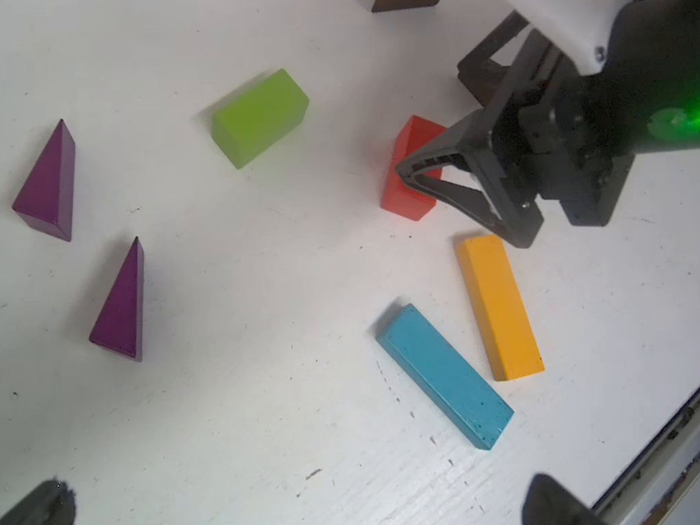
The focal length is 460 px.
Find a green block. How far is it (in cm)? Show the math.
Location: (268, 110)
Endpoints: (219, 147), (299, 87)
Size in pixels = sqrt((299 - 219)**2 + (147 - 87)**2) = 100 px
Physical size ~ 6.6 cm
Depth = focal length * physical size / size in pixels = 460 * 6.6 / 100 = 30.4 cm
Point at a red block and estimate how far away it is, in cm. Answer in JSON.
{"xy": [418, 127], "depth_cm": 31.6}
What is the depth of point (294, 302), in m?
0.294
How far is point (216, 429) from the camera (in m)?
0.263
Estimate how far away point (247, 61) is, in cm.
34.3
